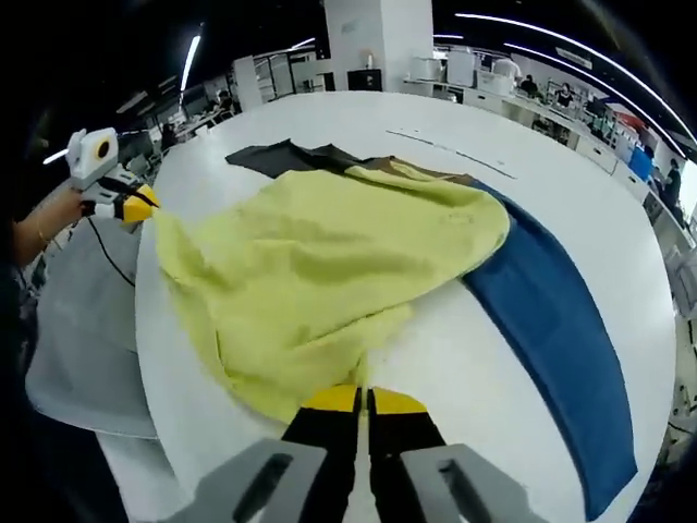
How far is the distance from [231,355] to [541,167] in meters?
0.594

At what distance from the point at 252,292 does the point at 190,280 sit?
0.301 ft

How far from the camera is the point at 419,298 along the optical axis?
17.5cm

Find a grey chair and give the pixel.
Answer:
(77, 339)

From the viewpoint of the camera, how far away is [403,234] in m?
0.211

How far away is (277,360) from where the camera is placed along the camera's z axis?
0.135 meters

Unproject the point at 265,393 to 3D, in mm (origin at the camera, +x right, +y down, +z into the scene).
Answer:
(-62, 74, 129)

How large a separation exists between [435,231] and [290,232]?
144 mm

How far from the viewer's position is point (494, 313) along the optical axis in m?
0.159

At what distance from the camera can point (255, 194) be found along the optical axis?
0.301 m

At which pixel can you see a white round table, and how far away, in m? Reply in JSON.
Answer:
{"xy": [468, 361], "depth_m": 0.143}

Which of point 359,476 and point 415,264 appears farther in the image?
point 415,264

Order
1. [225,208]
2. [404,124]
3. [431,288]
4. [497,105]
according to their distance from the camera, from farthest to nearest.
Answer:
[497,105] → [404,124] → [225,208] → [431,288]

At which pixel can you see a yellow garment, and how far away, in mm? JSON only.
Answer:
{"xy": [316, 262], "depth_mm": 184}

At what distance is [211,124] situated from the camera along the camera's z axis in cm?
340.1

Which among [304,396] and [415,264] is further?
[415,264]

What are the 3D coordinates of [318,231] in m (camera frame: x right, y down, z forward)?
(-0.039, -0.046, 0.213)

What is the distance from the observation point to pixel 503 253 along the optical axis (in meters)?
0.191

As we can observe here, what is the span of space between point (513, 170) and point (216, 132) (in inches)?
51.03

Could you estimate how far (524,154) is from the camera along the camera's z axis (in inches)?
14.38
